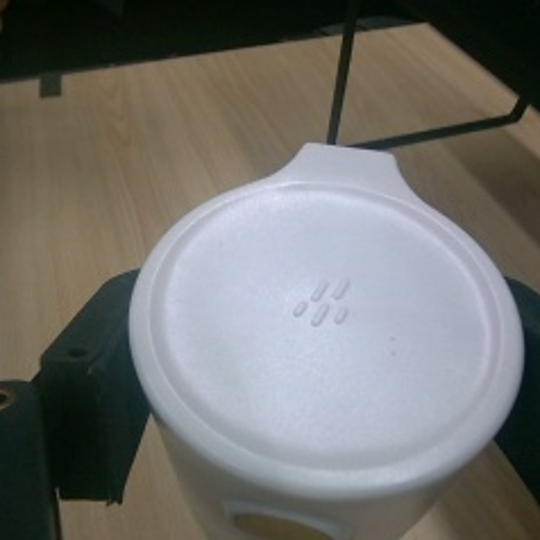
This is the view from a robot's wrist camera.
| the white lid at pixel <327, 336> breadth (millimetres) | 60 |
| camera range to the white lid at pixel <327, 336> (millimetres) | 78 |
